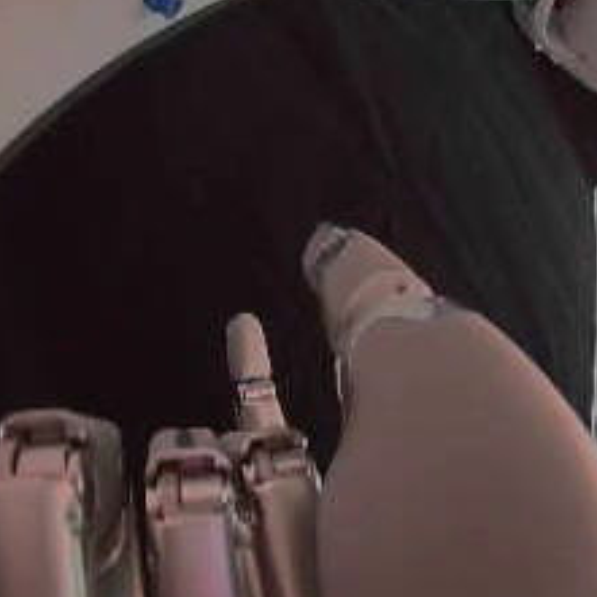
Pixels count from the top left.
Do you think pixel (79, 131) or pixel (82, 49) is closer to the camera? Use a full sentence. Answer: Of pixel (79, 131) and pixel (82, 49), nearest the camera position is pixel (82, 49).
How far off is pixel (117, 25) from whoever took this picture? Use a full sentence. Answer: The distance from the camera to pixel (117, 25) is 21.3 cm.
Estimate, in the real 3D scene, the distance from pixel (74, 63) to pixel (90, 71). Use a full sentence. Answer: The segment joining pixel (74, 63) and pixel (90, 71) has a length of 2.1 cm.
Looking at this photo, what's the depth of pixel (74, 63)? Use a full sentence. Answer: The estimated depth of pixel (74, 63) from the camera is 20.1 cm.
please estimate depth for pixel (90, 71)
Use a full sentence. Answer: Measured from the camera, pixel (90, 71) is 22.1 cm away.
